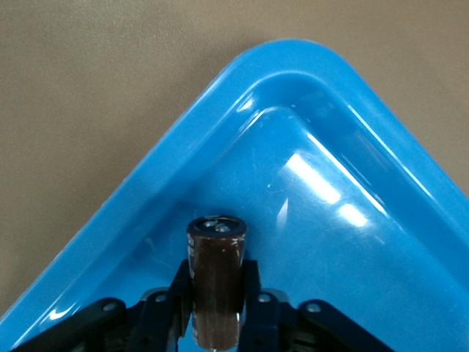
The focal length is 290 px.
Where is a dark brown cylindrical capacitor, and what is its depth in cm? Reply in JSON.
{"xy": [215, 237], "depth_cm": 12.7}
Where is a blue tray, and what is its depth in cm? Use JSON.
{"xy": [289, 147], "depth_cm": 14.7}
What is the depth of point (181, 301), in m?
0.12
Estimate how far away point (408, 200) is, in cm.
13.8
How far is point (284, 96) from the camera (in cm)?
13.0
